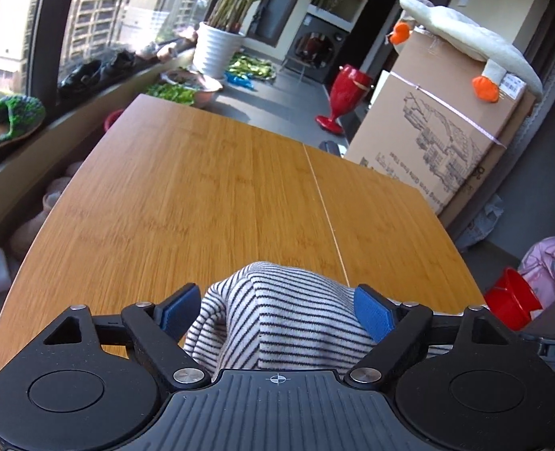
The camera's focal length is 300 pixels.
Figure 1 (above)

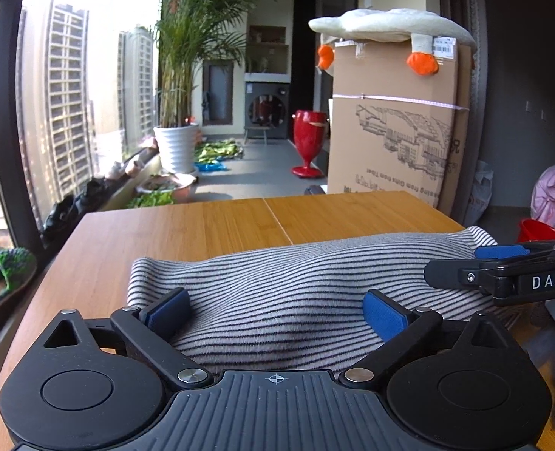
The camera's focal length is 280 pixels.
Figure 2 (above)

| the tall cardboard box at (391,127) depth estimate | 30.3 inches |
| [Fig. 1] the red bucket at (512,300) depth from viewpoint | 32.2 inches |
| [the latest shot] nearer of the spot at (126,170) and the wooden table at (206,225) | the wooden table at (206,225) |
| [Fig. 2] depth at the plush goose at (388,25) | 22.3 inches |
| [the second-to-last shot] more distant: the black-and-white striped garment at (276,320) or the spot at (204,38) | the spot at (204,38) |
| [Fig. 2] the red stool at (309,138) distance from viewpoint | 79.5 inches |
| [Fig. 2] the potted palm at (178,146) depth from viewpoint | 70.1 inches |
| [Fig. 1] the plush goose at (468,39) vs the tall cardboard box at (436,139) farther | the tall cardboard box |
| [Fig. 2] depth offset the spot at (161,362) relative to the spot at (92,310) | -4.7 inches |
